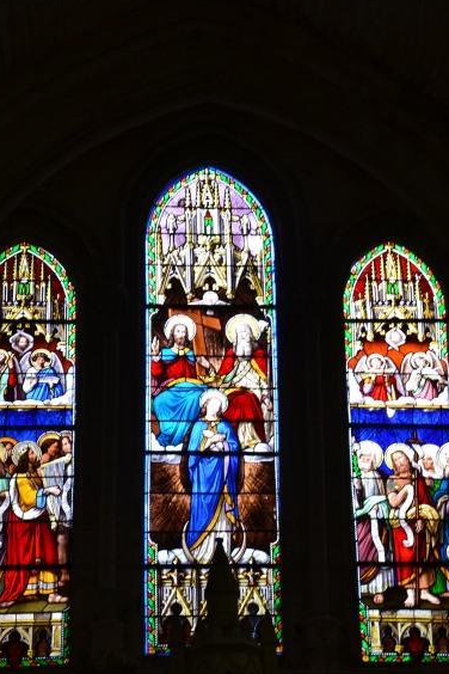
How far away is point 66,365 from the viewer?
13204 mm

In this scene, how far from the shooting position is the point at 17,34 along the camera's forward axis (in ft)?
41.6

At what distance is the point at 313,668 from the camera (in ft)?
39.4

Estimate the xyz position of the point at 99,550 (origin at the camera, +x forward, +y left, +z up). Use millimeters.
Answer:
(12361, 984, -1681)

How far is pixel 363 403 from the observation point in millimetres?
13204

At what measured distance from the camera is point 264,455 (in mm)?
12966

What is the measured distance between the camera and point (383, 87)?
1323 cm

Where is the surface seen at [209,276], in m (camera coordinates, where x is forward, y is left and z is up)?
(13.64, 0.13, 0.52)

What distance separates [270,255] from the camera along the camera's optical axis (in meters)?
13.8

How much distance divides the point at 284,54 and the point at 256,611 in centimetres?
469

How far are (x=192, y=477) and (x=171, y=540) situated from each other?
1.88 ft

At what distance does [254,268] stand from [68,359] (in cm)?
183

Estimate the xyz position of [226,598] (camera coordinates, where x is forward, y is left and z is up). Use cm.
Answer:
(1136, -1, -189)

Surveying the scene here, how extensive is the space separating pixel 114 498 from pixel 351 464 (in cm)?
199

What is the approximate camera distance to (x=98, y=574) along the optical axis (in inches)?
483

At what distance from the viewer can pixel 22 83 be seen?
1302 cm

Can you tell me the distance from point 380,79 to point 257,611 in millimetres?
4528

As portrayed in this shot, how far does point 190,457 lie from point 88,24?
368cm
